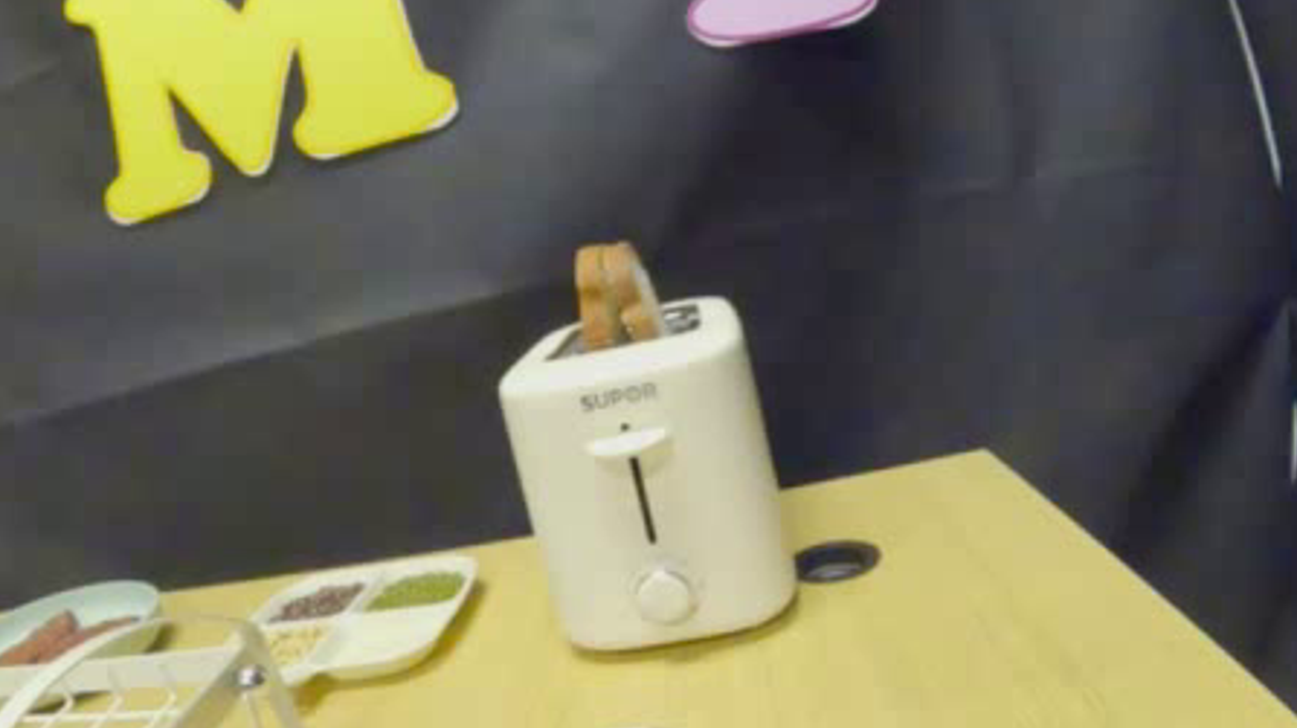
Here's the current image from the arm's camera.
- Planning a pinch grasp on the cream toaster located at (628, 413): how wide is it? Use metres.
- about 0.115 m
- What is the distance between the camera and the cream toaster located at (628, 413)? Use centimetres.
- about 41.8 cm
